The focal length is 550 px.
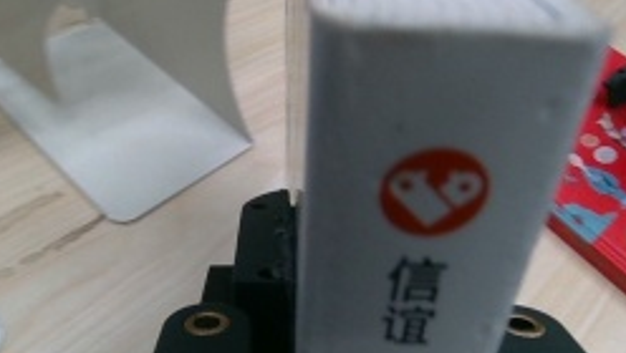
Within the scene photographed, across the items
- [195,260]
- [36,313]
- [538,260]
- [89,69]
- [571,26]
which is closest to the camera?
[571,26]

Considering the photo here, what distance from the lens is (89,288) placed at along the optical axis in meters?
0.22

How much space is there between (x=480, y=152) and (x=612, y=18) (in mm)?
486

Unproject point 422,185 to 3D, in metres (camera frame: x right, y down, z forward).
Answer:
(0.008, 0.001, 0.042)

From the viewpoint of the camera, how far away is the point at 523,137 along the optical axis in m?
0.04

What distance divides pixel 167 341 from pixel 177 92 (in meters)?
0.25

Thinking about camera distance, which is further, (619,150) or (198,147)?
(619,150)

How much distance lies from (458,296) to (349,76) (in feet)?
0.07

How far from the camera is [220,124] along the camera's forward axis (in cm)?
29.3

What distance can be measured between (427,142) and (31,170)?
255mm

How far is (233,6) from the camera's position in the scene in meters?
0.37

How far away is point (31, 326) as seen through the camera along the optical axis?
0.20 m

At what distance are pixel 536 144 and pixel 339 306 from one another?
2.1 cm

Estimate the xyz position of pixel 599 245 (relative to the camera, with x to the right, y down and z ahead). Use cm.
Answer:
(14.0, 3.4, 27.4)

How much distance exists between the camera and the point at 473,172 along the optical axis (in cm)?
4.1

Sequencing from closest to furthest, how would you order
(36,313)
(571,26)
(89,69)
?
(571,26) → (36,313) → (89,69)

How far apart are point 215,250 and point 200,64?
10.1cm

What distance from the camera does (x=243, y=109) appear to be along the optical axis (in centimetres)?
30.7

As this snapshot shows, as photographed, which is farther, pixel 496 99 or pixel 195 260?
pixel 195 260

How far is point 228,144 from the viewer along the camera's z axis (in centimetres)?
28.5

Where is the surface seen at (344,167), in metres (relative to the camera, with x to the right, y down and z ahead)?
(0.002, -0.001, 0.041)

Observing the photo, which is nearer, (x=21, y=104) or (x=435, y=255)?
(x=435, y=255)

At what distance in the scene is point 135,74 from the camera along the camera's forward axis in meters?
0.31
